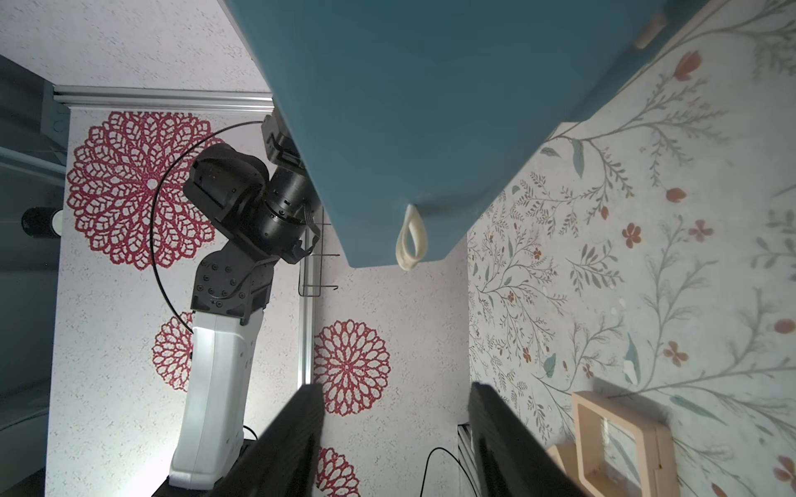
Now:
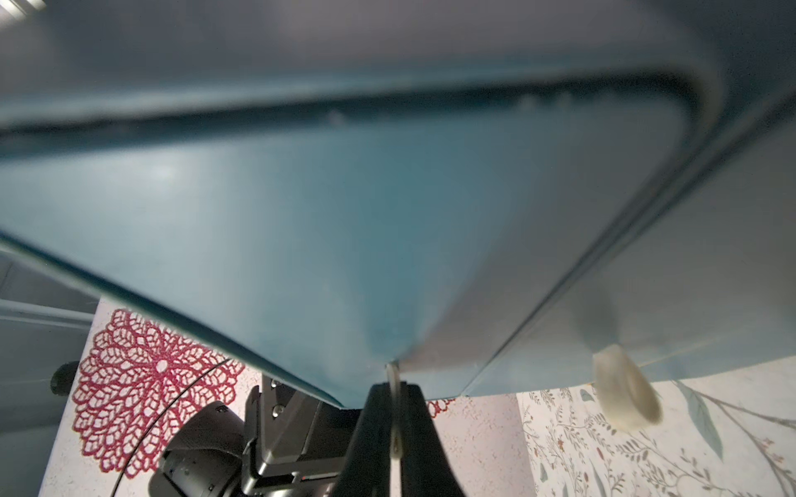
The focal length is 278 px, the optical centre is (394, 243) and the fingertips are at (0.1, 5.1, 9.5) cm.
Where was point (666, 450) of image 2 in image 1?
[553, 194]
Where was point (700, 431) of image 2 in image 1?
[575, 167]
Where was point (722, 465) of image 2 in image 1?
[580, 181]
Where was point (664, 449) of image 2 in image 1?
[553, 194]
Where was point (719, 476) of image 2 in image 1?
[577, 189]
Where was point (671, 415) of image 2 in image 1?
[563, 167]
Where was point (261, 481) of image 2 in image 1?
[282, 154]
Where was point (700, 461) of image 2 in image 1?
[570, 187]
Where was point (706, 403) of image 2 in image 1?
[583, 144]
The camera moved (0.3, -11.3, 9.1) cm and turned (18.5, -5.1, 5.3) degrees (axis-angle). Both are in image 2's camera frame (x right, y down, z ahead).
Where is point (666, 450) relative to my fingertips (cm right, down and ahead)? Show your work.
In image 1: (553, 194)
Lens distortion: small, but non-square pixels can throw off triangulation
Estimated depth ≈ 20.5 cm
Right of the camera ≈ 20.0 cm
Down from the camera ≈ 14.3 cm
From the fingertips = (right, down, depth) − fingertips = (20.0, 14.3, 20.5) − (0.1, 5.1, 9.5) = (19.9, 9.2, 11.0) cm
Is that point where the fingertips would close? no
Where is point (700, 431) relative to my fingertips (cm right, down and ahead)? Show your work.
In image 1: (575, 167)
Lens distortion: small, but non-square pixels can throw off triangulation
Estimated depth ≈ 18.0 cm
Right of the camera ≈ 19.8 cm
Down from the camera ≈ 11.4 cm
From the fingertips = (right, down, depth) − fingertips = (19.8, 11.4, 18.0) − (0.1, 5.1, 9.5) = (19.7, 6.3, 8.5) cm
Is that point where the fingertips would close? no
